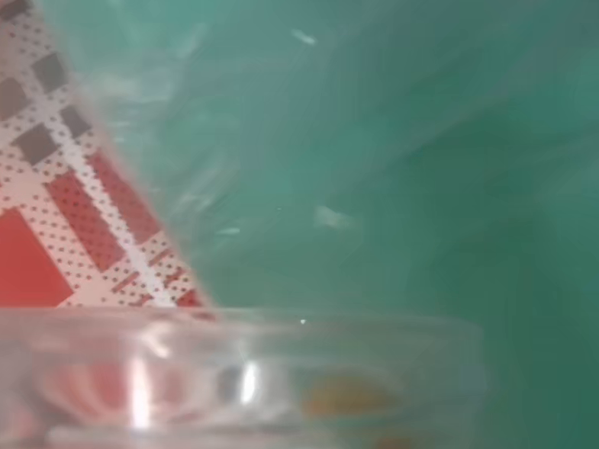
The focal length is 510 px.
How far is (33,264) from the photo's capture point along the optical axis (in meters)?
0.321

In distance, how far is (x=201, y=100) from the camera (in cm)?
14.8

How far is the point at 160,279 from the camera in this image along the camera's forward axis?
369 millimetres

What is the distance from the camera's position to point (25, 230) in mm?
319

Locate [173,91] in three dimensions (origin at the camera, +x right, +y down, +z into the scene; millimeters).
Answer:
(-35, -34, 144)

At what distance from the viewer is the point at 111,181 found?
1.151 feet

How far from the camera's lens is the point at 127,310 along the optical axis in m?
0.356

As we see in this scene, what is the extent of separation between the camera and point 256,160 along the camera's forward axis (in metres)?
0.155

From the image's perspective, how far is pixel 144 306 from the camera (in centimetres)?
36.3

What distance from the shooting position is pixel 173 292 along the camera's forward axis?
0.375 meters
